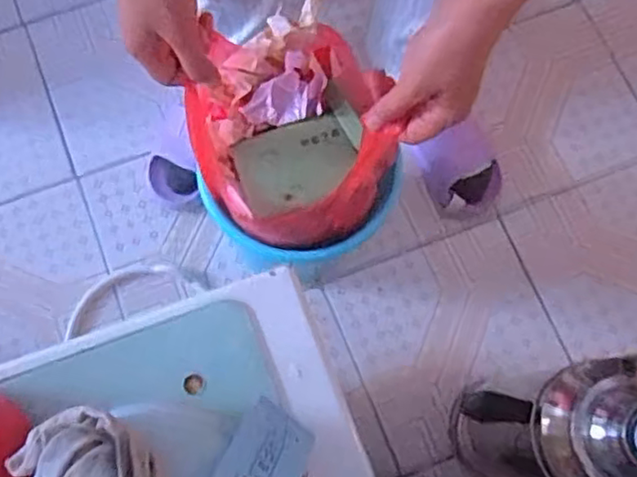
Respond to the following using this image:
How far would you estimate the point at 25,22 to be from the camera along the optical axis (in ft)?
3.390

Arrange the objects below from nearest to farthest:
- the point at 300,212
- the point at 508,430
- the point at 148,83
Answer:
the point at 300,212, the point at 508,430, the point at 148,83

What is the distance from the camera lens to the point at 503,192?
1.005 meters

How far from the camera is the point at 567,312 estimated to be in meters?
0.982

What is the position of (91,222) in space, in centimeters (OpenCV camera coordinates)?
(-35.1, -2.5, 94.9)

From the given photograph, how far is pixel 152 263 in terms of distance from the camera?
3.068ft

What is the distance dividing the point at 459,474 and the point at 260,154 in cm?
53.6

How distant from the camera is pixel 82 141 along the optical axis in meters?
0.988

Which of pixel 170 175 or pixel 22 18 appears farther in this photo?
pixel 22 18

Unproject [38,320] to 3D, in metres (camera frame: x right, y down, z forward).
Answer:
(-0.413, 0.121, 0.896)

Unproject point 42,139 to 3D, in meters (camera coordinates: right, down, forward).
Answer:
(-0.441, -0.158, 0.981)

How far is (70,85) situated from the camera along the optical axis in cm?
101.3

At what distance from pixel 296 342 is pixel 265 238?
21.3cm

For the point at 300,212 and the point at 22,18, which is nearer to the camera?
the point at 300,212

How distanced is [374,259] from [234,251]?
0.703ft

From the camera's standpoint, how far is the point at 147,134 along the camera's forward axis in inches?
39.09

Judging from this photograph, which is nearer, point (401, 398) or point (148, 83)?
point (401, 398)

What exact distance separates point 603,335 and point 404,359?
0.978 feet

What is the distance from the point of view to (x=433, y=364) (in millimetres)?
931

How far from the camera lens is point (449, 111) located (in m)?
0.495

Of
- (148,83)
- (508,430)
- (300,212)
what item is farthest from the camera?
(148,83)

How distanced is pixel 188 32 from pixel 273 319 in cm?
23.3

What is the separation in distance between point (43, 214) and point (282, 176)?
1.639ft
